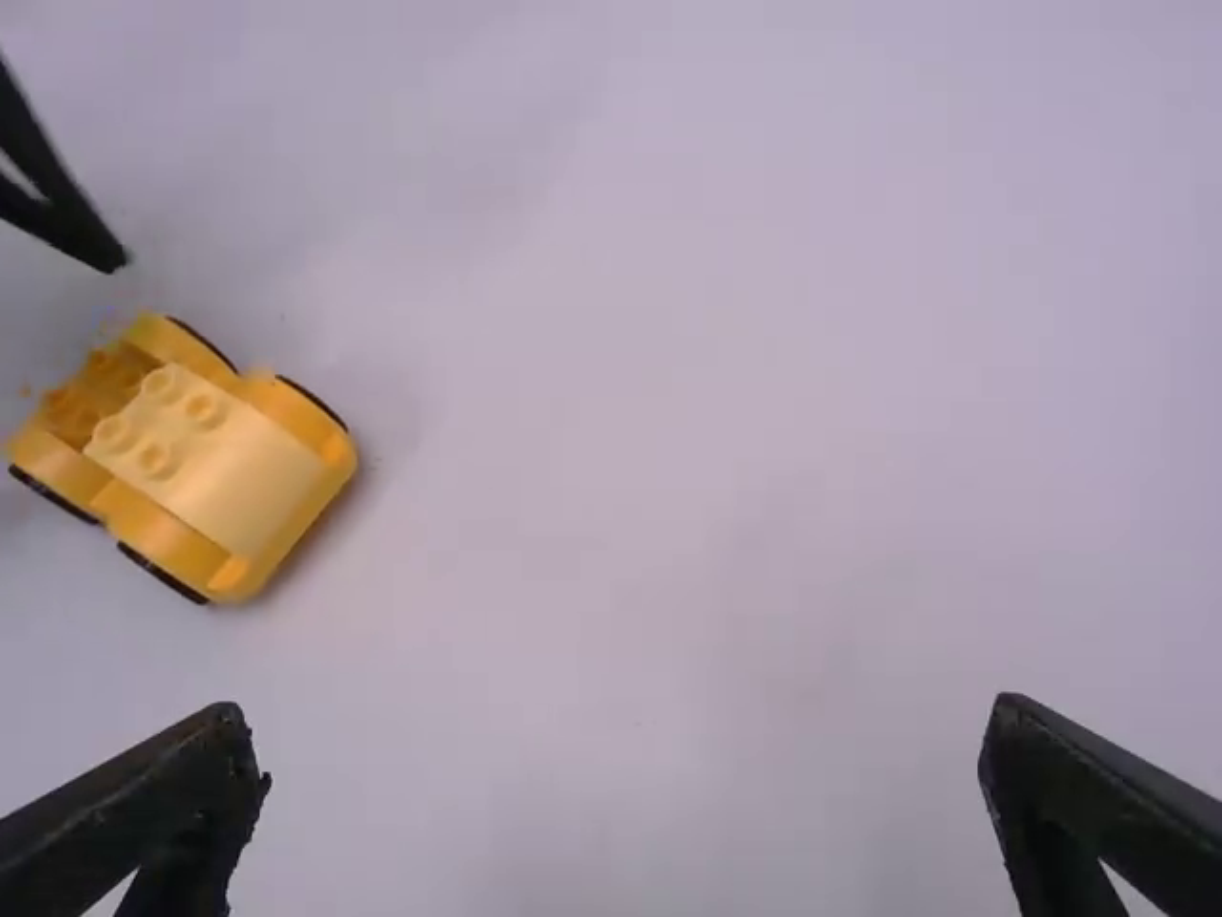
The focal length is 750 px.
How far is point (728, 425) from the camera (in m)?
0.212
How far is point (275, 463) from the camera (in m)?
0.186
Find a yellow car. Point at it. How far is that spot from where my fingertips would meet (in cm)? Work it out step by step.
Where the fingertips would meet: pixel (618, 741), depth ≈ 9.5 cm
Yellow car: pixel (201, 463), depth ≈ 18.0 cm
Ahead = object depth - fingertip depth = 18.0 - 9.5 = 8.5 cm
Right of the fingertips ≈ -10.0 cm
Down from the fingertips ≈ -3.6 cm
Total distance = sqrt(ahead^2 + right^2 + down^2) = sqrt(8.5^2 + (-10.0)^2 + (-3.6)^2) = 13.6 cm
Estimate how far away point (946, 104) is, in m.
0.266
